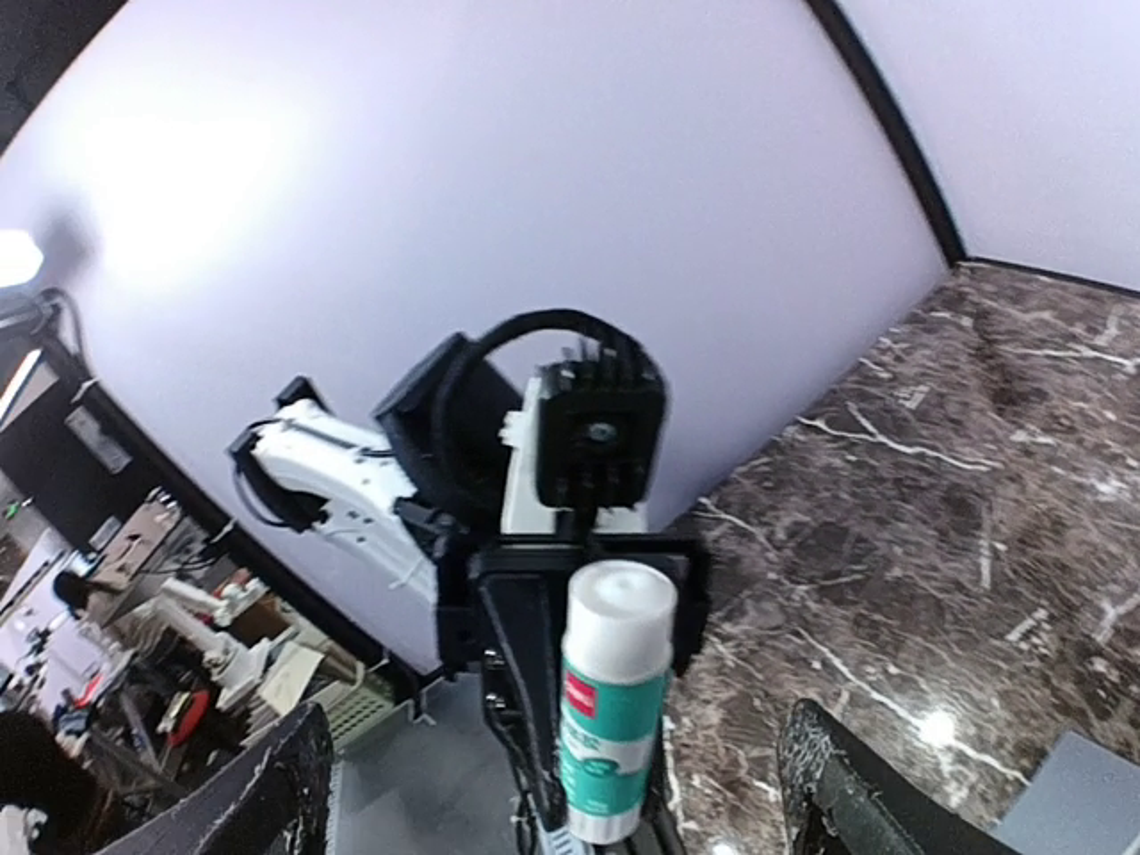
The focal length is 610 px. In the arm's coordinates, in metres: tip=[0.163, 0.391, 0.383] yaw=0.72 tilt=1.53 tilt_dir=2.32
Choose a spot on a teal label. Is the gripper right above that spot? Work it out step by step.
Teal label: pixel (611, 720)
Spot straight below the gripper: below the picture
Error right in the picture ≈ -0.002 m
Error up in the picture ≈ 0.018 m
Picture right, in the arm's axes = (cos(yaw), sin(yaw)) = (cos(0.72), sin(0.72)) = (0.752, 0.659)
Picture up, in the arm's axes = (-sin(yaw), cos(yaw)) = (-0.659, 0.752)
Move = error right * picture right + error up * picture up = -0.002 * (0.752, 0.659) + 0.018 * (-0.659, 0.752) = (-0.013, 0.012) m
New position = tip + move = (0.163, 0.391) + (-0.013, 0.012) = (0.150, 0.403) m
Length of the move = sqrt((-0.013)^2 + 0.012^2) = 0.018 m
Lined up (within 0.02 m)? 0.018 < 0.02, so yes
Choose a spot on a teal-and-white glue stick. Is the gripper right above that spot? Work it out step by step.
Teal-and-white glue stick: pixel (624, 601)
Spot straight below the gripper: below the picture
Error right in the picture ≈ 0.014 m
Error up in the picture ≈ 0.029 m
Picture right, in the arm's axes = (cos(yaw), sin(yaw)) = (cos(0.72), sin(0.72)) = (0.752, 0.659)
Picture up, in the arm's axes = (-sin(yaw), cos(yaw)) = (-0.659, 0.752)
Move = error right * picture right + error up * picture up = 0.014 * (0.752, 0.659) + 0.029 * (-0.659, 0.752) = (-0.009, 0.031) m
New position = tip + move = (0.163, 0.391) + (-0.009, 0.031) = (0.154, 0.422) m
Length of the move = sqrt((-0.009)^2 + 0.031^2) = 0.032 m
Lined up (within 0.02 m)? 0.032 >= 0.02, so no
